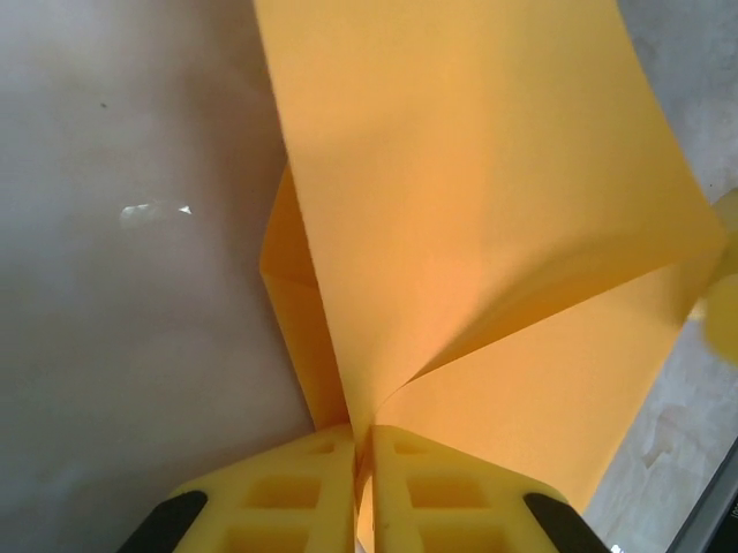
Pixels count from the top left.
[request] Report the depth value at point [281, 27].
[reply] 69 mm
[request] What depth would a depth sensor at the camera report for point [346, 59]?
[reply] 77 mm
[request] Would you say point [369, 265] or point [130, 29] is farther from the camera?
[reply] point [369, 265]
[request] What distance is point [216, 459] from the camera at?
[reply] 76 mm
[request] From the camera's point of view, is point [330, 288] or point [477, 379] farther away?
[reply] point [477, 379]
